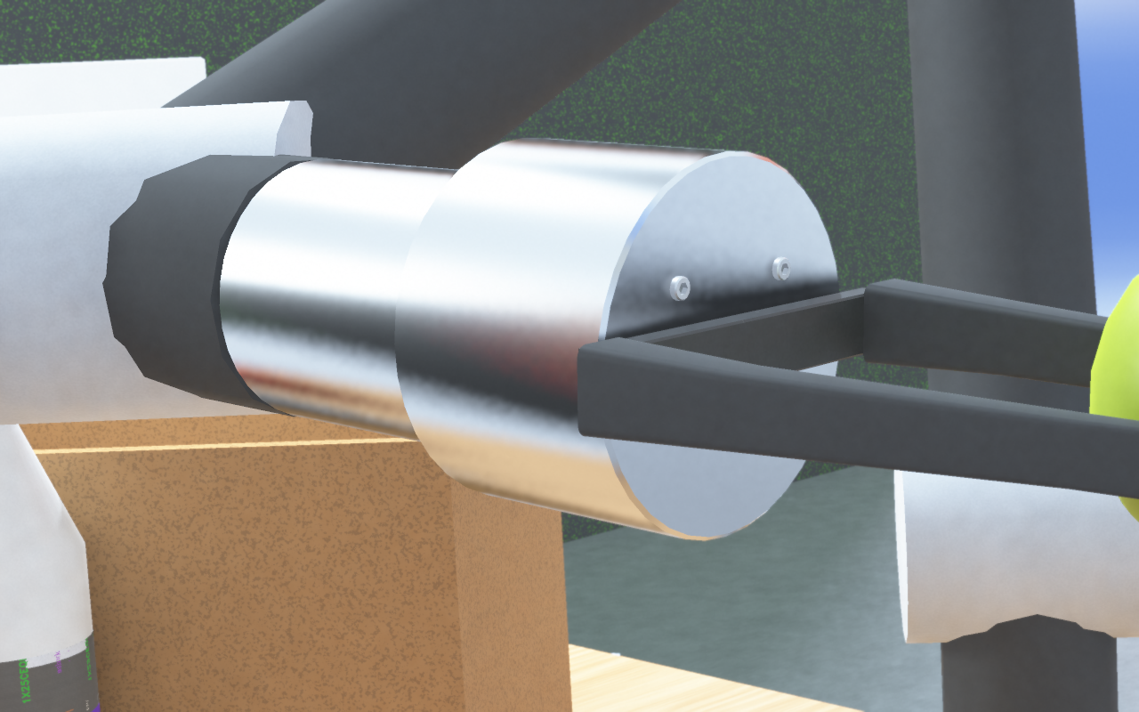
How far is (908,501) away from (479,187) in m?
0.350

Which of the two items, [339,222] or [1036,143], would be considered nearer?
[339,222]

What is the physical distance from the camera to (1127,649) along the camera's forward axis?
12.771 feet

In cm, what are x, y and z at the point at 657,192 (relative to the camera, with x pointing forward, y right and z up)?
(42.4, 1.7, 3.2)

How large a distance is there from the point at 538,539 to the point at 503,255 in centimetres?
67.4

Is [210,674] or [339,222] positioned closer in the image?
[339,222]

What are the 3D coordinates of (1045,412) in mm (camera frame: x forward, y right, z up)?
(352, 78, -9)

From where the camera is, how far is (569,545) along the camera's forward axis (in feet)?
16.479

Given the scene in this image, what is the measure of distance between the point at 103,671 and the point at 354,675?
109 millimetres

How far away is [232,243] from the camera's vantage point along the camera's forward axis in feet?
1.661

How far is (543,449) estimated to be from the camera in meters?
0.435

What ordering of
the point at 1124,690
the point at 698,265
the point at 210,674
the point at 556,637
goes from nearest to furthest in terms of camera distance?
1. the point at 698,265
2. the point at 210,674
3. the point at 556,637
4. the point at 1124,690

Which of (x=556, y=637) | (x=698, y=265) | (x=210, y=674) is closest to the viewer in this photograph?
(x=698, y=265)

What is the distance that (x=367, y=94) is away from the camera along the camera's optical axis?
0.597m

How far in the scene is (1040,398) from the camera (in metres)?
0.775

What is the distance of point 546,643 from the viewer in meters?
1.113

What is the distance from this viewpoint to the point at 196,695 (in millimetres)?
905

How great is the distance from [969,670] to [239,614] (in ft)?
1.008

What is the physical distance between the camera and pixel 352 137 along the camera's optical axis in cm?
59.1

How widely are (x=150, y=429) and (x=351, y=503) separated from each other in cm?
34.5

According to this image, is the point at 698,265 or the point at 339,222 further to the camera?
the point at 339,222

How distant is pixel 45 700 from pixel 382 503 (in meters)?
0.155

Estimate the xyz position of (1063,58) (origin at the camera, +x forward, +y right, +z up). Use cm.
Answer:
(81.0, 18.8, 11.3)
